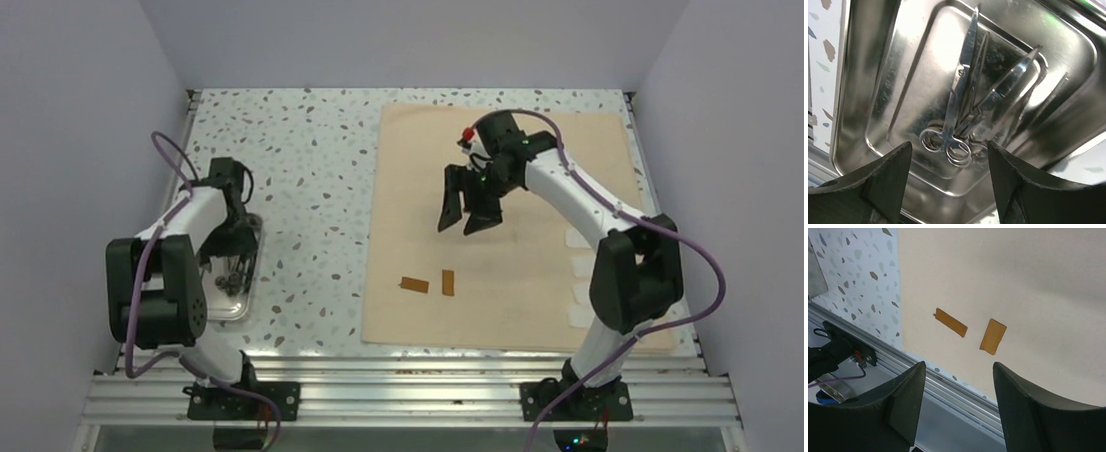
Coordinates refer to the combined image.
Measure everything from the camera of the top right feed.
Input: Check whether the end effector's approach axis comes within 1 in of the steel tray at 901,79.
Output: Nope
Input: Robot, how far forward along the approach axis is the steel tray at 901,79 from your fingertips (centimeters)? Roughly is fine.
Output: About 5 cm
